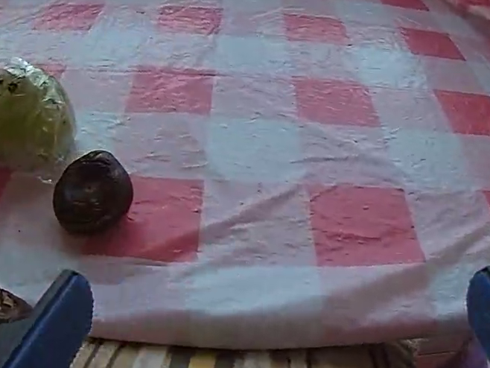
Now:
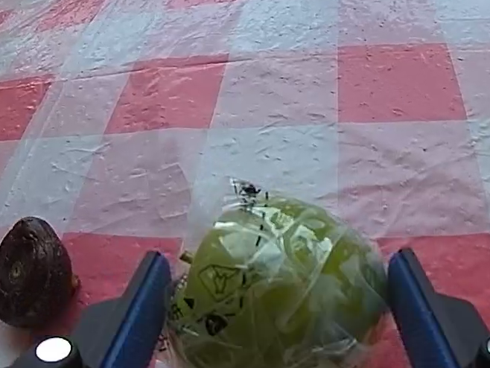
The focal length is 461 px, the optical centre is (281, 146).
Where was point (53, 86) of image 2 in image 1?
[67, 72]
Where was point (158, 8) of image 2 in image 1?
[148, 29]
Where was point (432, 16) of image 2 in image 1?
[355, 64]
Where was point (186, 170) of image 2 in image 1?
[197, 140]
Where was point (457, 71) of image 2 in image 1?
[373, 99]
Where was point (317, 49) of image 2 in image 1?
[278, 75]
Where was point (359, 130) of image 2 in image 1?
[312, 127]
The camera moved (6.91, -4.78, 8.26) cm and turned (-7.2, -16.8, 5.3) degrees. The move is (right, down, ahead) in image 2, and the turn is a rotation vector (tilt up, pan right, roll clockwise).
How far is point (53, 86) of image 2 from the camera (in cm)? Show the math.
Match in image 1: (67, 72)
Lens distortion: too large to triangulate
Depth ~ 25.5 cm
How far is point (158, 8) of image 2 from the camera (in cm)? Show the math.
Match in image 1: (148, 29)
Lens distortion: too large to triangulate
Depth ~ 29.3 cm
